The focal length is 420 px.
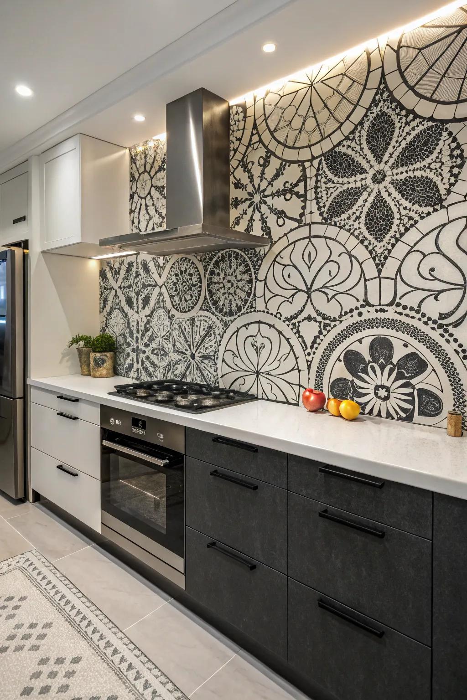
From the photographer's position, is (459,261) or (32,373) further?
(32,373)

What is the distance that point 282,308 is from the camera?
2227 mm

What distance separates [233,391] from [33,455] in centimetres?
174

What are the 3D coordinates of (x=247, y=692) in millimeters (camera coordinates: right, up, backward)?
(52, -1272, -1573)

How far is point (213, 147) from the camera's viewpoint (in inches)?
92.7

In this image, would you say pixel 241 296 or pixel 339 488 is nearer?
pixel 339 488

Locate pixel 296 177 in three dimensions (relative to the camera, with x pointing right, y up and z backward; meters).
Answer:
(0.32, 0.88, -2.15)

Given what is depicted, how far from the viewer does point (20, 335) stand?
10.2 feet

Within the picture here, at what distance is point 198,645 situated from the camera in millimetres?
1802

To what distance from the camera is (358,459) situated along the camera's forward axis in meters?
1.30

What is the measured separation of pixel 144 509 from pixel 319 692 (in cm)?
107

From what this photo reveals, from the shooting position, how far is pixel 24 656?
68.0 inches

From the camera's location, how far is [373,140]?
6.15 feet

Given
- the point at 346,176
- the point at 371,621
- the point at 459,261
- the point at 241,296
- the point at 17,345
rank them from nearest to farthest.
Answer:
the point at 371,621, the point at 459,261, the point at 346,176, the point at 241,296, the point at 17,345

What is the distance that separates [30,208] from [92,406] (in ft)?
5.43

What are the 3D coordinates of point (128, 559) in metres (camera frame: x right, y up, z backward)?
(-0.60, -1.20, -2.43)

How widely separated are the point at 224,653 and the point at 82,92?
300 centimetres

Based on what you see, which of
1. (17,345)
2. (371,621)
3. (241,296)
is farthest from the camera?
(17,345)

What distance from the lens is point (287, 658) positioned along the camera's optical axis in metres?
1.53

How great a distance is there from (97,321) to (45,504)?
57.8 inches

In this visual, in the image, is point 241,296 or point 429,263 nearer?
point 429,263

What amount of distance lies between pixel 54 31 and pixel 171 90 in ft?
1.95

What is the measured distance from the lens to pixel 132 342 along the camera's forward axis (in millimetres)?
3188
